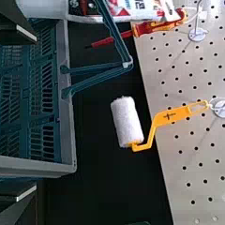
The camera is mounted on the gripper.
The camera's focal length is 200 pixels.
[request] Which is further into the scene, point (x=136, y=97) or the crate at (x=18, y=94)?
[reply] point (x=136, y=97)
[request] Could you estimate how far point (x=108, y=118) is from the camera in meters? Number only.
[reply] 0.439
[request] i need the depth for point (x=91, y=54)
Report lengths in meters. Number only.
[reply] 0.510
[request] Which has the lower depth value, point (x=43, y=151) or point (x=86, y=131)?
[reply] point (x=43, y=151)
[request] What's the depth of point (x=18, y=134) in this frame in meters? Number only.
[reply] 0.345
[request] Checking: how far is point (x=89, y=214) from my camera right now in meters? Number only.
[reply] 0.392
